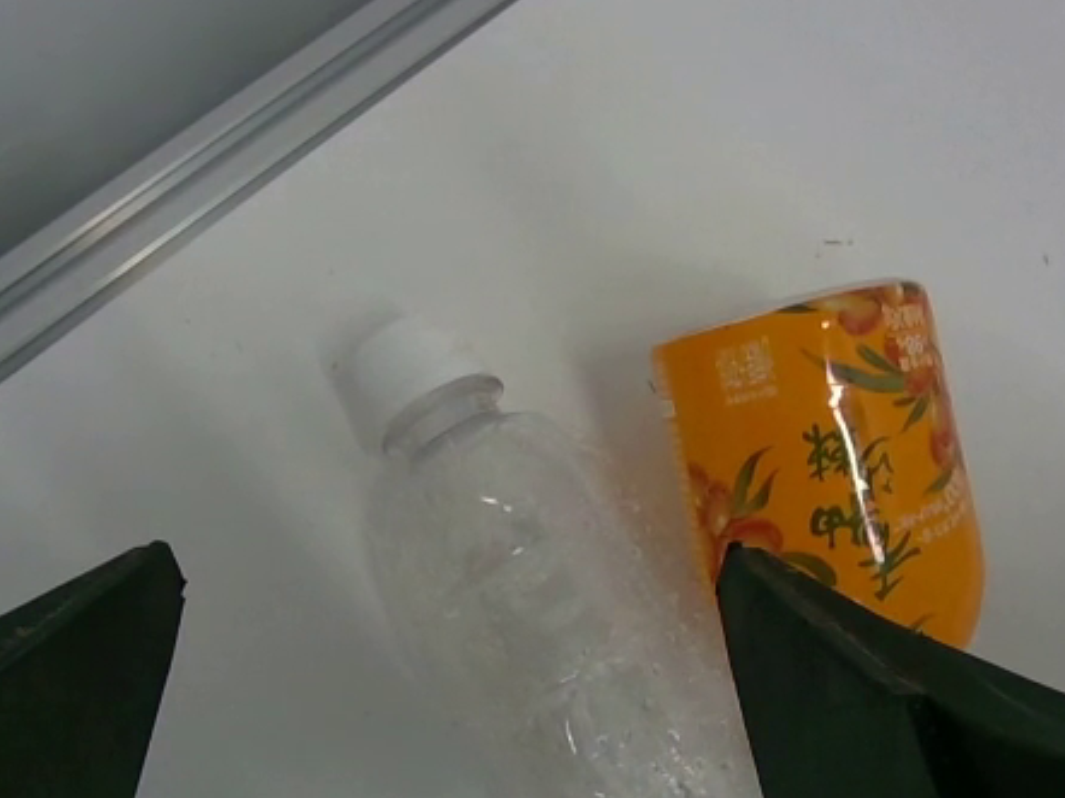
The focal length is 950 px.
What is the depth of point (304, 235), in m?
0.276
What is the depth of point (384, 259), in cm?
27.5
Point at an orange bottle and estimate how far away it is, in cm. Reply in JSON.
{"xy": [842, 478], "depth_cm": 19.1}
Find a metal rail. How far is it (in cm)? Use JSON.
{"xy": [169, 189], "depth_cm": 29.7}
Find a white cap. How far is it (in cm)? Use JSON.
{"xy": [406, 372], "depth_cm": 21.9}
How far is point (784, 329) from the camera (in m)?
0.193
